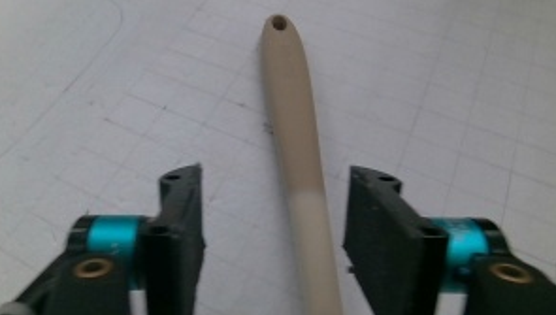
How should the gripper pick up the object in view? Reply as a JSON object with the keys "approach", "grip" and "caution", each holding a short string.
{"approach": "Keep one jaw on each side of the long shaft", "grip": "Close gently across its narrow width", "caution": "Lift slowly, as it may tilt or twist if held off balance"}

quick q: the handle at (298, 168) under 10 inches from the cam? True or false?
True

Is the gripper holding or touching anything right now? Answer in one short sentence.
The gripper's jaws are open and don't appear to be holding anything.

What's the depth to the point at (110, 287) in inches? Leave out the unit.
2.4

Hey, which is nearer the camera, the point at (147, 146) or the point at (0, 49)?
point at (147, 146)

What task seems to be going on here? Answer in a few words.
Lining up to grasp a utensil

